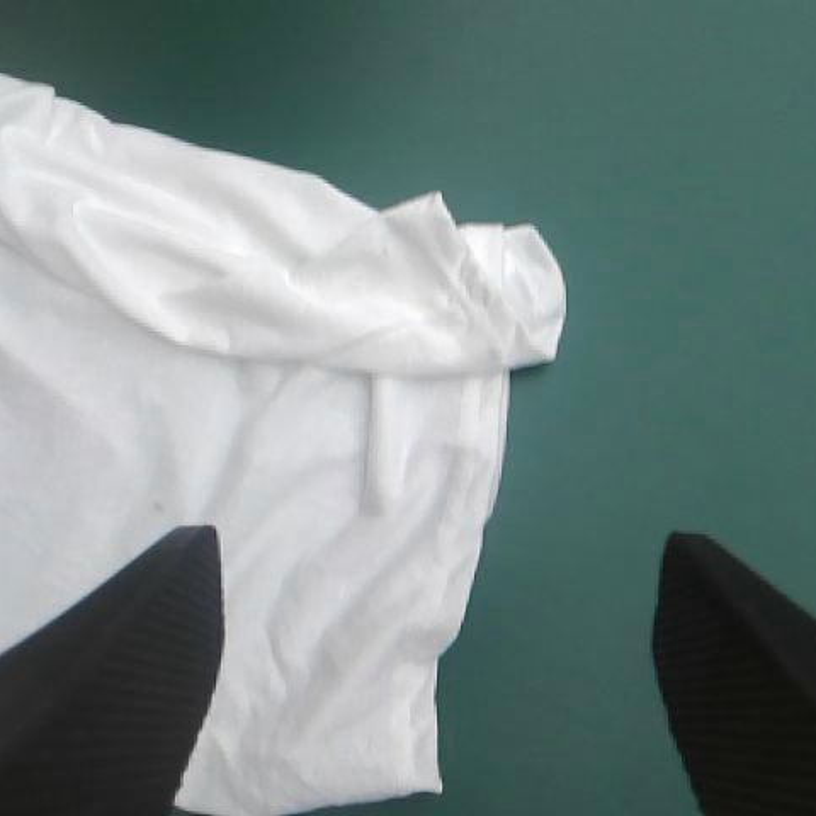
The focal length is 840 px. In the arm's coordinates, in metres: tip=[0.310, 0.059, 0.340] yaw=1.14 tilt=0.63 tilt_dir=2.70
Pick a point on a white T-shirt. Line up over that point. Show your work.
White T-shirt: pixel (155, 332)
Going straight down, the gripper lands at: (424, 593)
Error right in the picture ≈ -0.128 m
Error up in the picture ≈ 0.115 m
Picture right, in the arm's axes = (cos(yaw), sin(yaw)) = (cos(1.14), sin(1.14)) = (0.418, 0.909)
Picture up, in the arm's axes = (-sin(yaw), cos(yaw)) = (-0.909, 0.418)
Move = error right * picture right + error up * picture up = -0.128 * (0.418, 0.909) + 0.115 * (-0.909, 0.418) = (-0.158, -0.068) m
New position = tip + move = (0.310, 0.059) + (-0.158, -0.068) = (0.152, -0.009) m
Length of the move = sqrt((-0.158)^2 + (-0.068)^2) = 0.172 m
Lined up before moving (within 0.02 m)? 0.172 >= 0.02, so no
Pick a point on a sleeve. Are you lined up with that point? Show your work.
Sleeve: pixel (238, 255)
Going straight down, the gripper lands at: (424, 593)
Error right in the picture ≈ -0.092 m
Error up in the picture ≈ 0.155 m
Picture right, in the arm's axes = (cos(yaw), sin(yaw)) = (cos(1.14), sin(1.14)) = (0.418, 0.909)
Picture up, in the arm's axes = (-sin(yaw), cos(yaw)) = (-0.909, 0.418)
Move = error right * picture right + error up * picture up = -0.092 * (0.418, 0.909) + 0.155 * (-0.909, 0.418) = (-0.179, -0.019) m
New position = tip + move = (0.310, 0.059) + (-0.179, -0.019) = (0.131, 0.040) m
Length of the move = sqrt((-0.179)^2 + (-0.019)^2) = 0.180 m
Lined up (within 0.02 m)? 0.180 >= 0.02, so no
